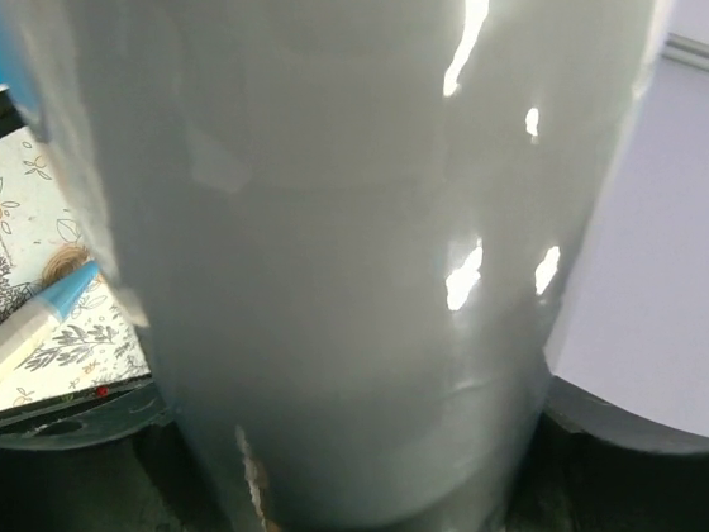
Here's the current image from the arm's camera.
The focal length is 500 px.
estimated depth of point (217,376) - 6.5 cm
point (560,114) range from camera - 5.1 cm
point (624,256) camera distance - 76.9 cm
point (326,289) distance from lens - 5.4 cm
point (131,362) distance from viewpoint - 48.2 cm
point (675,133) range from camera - 77.5 cm
